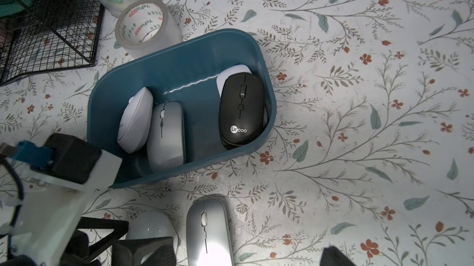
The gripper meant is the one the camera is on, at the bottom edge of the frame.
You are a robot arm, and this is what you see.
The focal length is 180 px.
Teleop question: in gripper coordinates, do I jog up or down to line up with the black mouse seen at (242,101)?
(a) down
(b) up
b
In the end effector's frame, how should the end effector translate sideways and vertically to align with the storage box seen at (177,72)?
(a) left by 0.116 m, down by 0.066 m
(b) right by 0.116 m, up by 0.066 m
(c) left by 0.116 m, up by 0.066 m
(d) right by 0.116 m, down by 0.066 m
c
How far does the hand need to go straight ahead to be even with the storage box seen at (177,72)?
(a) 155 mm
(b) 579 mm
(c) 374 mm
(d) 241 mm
d
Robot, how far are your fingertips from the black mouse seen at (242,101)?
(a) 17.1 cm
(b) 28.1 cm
a
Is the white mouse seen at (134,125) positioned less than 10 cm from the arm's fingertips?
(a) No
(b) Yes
a
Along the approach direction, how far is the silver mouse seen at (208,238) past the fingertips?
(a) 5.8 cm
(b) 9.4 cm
b
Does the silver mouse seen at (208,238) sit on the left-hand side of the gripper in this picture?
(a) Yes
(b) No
a
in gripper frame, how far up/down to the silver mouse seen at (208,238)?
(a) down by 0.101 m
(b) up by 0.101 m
a
